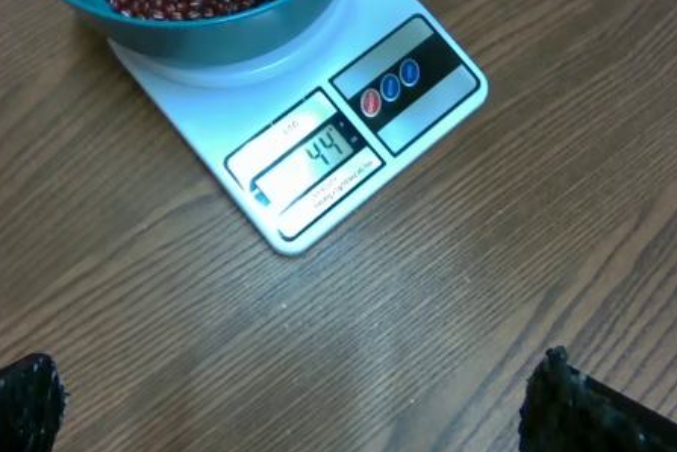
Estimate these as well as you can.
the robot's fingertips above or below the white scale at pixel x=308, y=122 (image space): below
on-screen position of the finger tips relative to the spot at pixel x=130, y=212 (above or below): below
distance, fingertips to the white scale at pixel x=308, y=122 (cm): 18
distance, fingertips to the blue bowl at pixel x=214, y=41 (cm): 15
